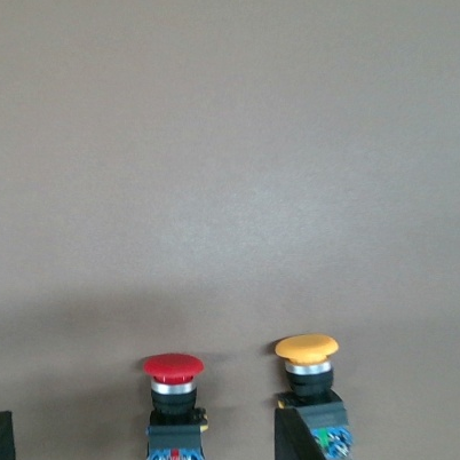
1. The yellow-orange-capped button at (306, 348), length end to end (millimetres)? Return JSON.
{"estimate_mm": 37}
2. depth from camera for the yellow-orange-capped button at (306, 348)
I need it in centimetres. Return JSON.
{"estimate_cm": 27.4}
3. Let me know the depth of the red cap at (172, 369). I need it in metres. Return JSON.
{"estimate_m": 0.274}
